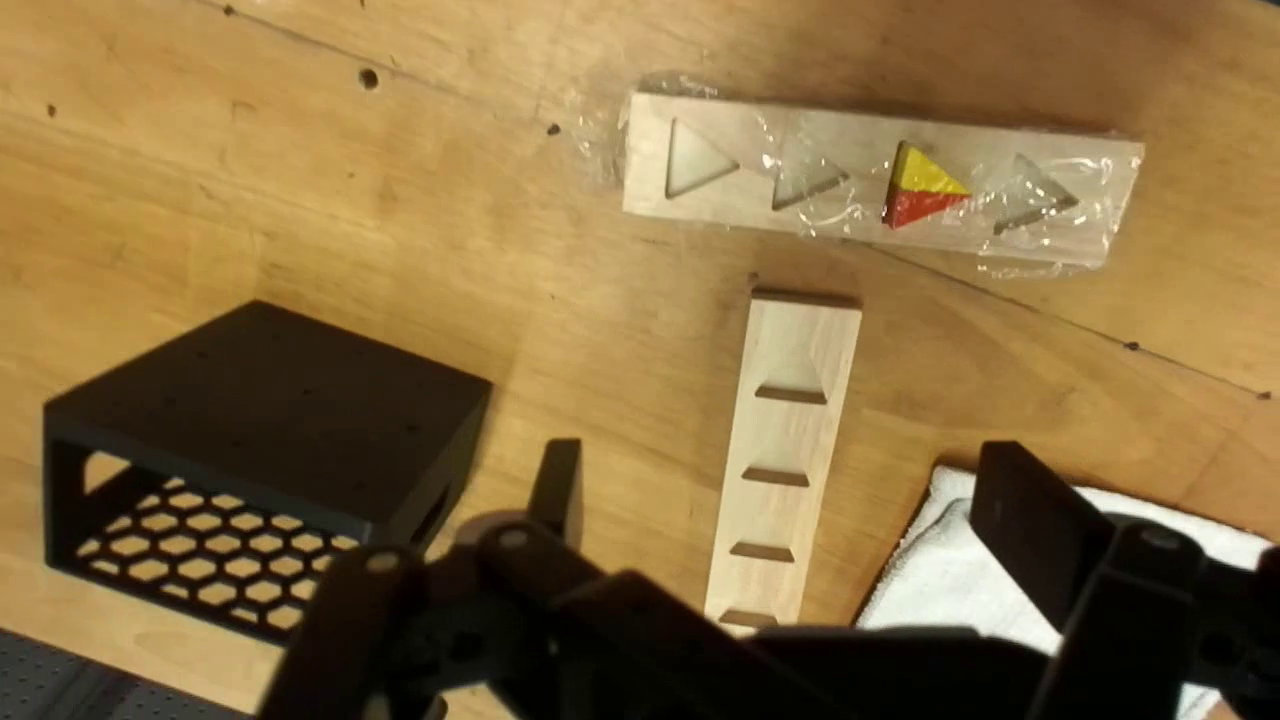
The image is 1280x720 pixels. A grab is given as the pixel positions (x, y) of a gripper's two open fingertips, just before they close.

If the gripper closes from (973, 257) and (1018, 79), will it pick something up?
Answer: No

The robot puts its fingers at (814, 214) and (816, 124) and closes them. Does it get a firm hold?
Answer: No

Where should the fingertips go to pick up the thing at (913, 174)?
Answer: [[850, 260], [886, 86]]

